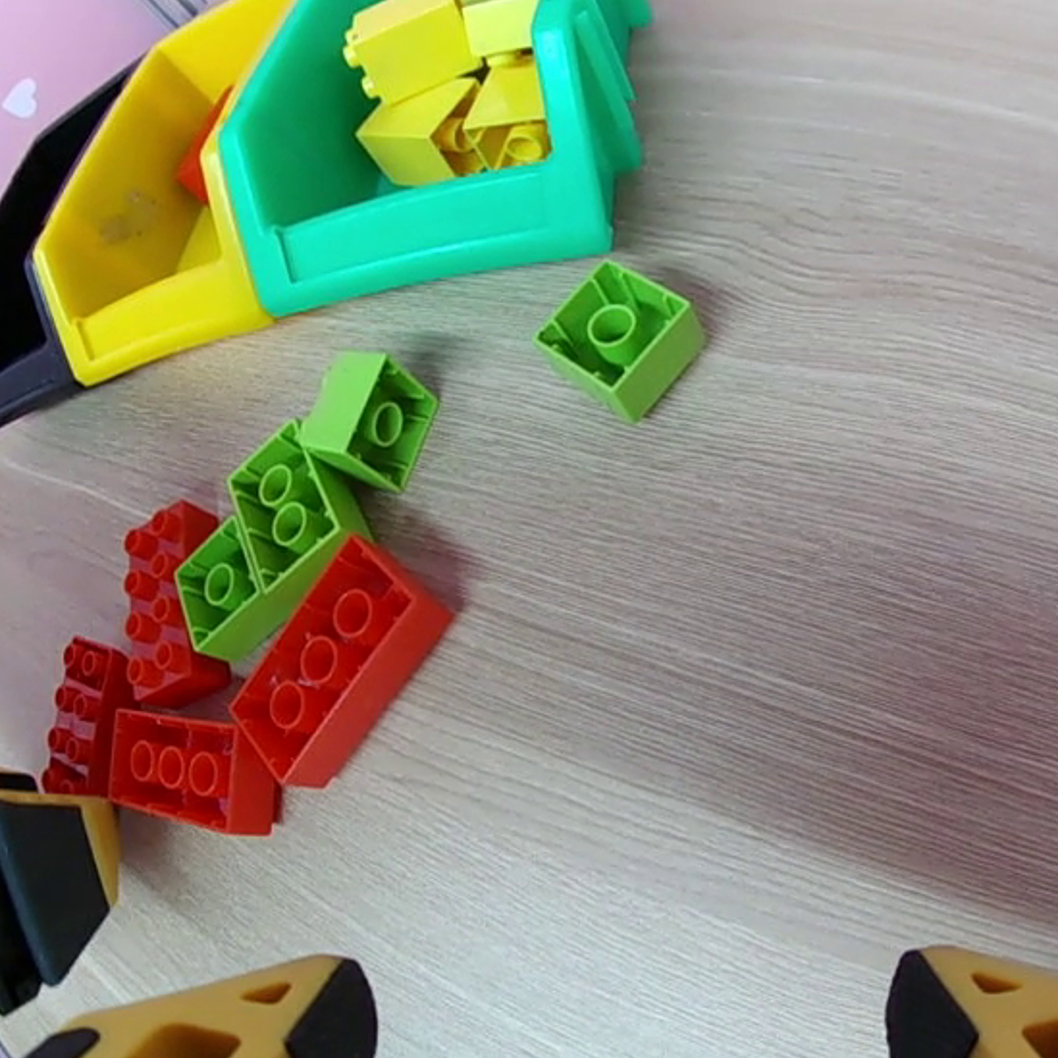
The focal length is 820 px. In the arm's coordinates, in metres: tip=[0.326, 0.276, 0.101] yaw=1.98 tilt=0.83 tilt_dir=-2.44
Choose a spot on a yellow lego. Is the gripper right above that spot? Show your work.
Yellow lego: at (409, 43)
Spot straight below the gripper: (752, 928)
Offset right in the picture ≈ -0.085 m
Offset up in the picture ≈ 0.268 m
Picture right, in the arm's axes = (cos(yaw), sin(yaw)) = (cos(1.98), sin(1.98)) = (-0.398, 0.917)
Picture up, in the arm's axes = (-sin(yaw), cos(yaw)) = (-0.917, -0.398)
Move = offset right · picture right + offset up · picture up = -0.085 · (-0.398, 0.917) + 0.268 · (-0.917, -0.398) = (-0.212, -0.185) m
Target = tip + move = (0.326, 0.276) + (-0.212, -0.185) = (0.114, 0.091) m
Distance to move = √((-0.212)² + (-0.185)²) = 0.281 m
Lined up (within 0.02 m)? 0.281 ≥ 0.02, so no
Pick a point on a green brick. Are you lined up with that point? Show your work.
Green brick: at (629, 336)
Spot straight below the gripper: (752, 928)
Offset right in the picture ≈ -0.021 m
Offset up in the picture ≈ 0.145 m
Picture right, in the arm's axes = (cos(yaw), sin(yaw)) = (cos(1.98), sin(1.98)) = (-0.398, 0.917)
Picture up, in the arm's axes = (-sin(yaw), cos(yaw)) = (-0.917, -0.398)
Move = offset right · picture right + offset up · picture up = -0.021 · (-0.398, 0.917) + 0.145 · (-0.917, -0.398) = (-0.125, -0.077) m
Target = tip + move = (0.326, 0.276) + (-0.125, -0.077) = (0.201, 0.199) m
Distance to move = √((-0.125)² + (-0.077)²) = 0.147 m
Lined up (within 0.02 m)? 0.147 ≥ 0.02, so no
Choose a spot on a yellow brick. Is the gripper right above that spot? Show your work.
Yellow brick: at (505, 124)
Spot straight below the gripper: (752, 928)
Offset right in the picture ≈ -0.059 m
Offset up in the picture ≈ 0.239 m
Picture right, in the arm's axes = (cos(yaw), sin(yaw)) = (cos(1.98), sin(1.98)) = (-0.398, 0.917)
Picture up, in the arm's axes = (-sin(yaw), cos(yaw)) = (-0.917, -0.398)
Move = offset right · picture right + offset up · picture up = -0.059 · (-0.398, 0.917) + 0.239 · (-0.917, -0.398) = (-0.196, -0.149) m
Target = tip + move = (0.326, 0.276) + (-0.196, -0.149) = (0.130, 0.127) m
Distance to move = √((-0.196)² + (-0.149)²) = 0.246 m
Lined up (within 0.02 m)? 0.246 ≥ 0.02, so no
